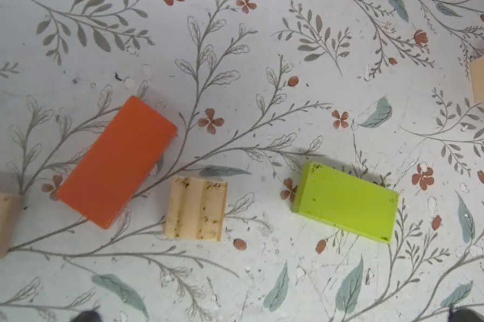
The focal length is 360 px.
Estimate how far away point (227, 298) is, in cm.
20.4
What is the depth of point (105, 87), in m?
0.206
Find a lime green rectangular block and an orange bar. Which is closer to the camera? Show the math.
Lime green rectangular block: at (348, 203), depth: about 21.5 cm
Orange bar: at (111, 172), depth: about 18.6 cm
Comparison: 18.6 < 21.5
Answer: orange bar
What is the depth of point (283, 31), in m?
0.239
